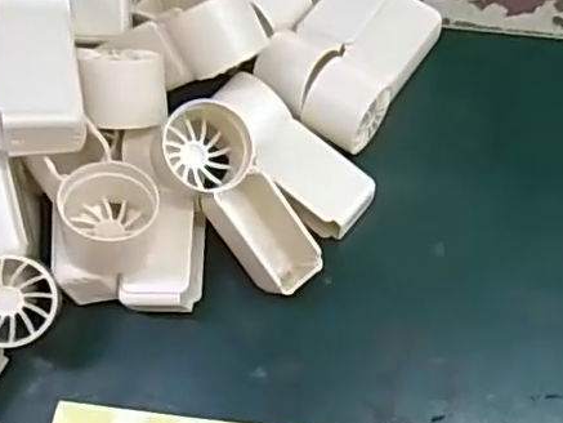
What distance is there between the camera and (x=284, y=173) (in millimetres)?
348

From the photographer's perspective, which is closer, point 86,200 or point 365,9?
point 86,200

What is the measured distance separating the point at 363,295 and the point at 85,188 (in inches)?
5.52

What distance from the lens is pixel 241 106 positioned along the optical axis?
1.170 ft

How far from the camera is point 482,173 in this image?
36.4cm

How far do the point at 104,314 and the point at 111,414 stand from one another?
51mm

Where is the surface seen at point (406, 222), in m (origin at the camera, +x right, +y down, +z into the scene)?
(0.064, 0.006, 0.364)

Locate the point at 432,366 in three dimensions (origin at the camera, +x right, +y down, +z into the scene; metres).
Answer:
(0.072, 0.074, 0.334)

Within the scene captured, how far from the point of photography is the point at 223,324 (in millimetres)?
356

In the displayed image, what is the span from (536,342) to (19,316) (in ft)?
0.762

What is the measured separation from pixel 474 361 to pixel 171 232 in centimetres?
15.5

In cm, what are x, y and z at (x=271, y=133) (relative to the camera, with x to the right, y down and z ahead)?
(-0.4, -3.8, 35.5)

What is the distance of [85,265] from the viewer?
0.332 metres

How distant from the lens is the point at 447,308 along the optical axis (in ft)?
1.124

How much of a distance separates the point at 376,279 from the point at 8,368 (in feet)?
0.592

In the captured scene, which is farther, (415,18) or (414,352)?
(415,18)

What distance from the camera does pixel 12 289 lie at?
1.051 feet

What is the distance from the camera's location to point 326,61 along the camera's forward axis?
0.360m

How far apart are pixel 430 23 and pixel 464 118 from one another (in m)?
0.053

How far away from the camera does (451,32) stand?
0.406 metres
